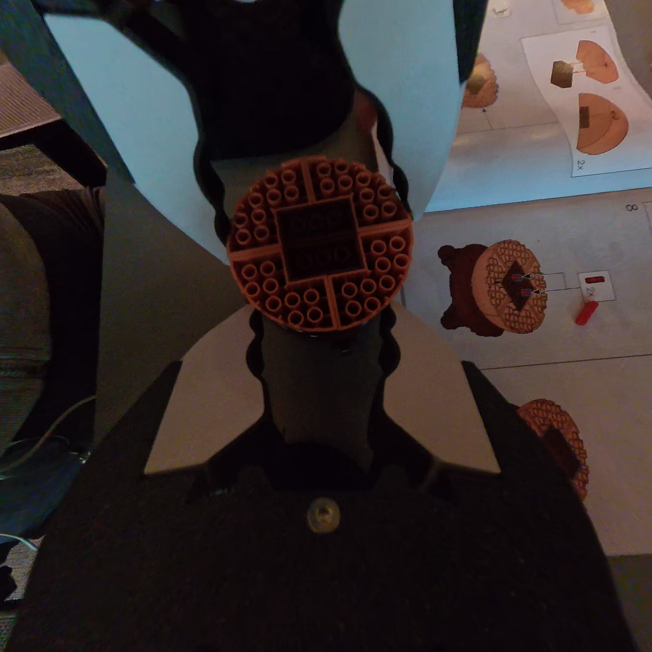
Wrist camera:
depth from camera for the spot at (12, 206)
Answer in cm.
25.6 cm.
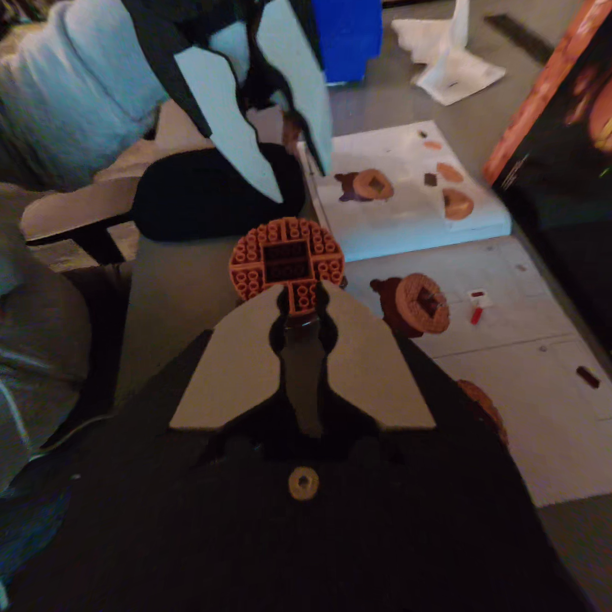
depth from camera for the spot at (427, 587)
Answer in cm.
3.8 cm.
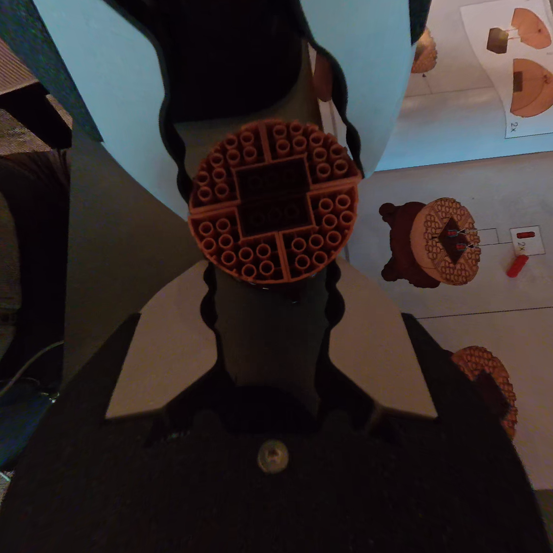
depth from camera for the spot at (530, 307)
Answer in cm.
15.5 cm.
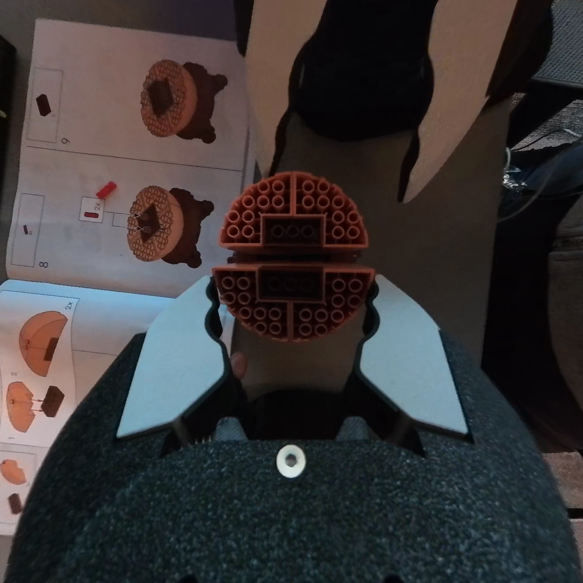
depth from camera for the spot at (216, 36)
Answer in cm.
18.4 cm.
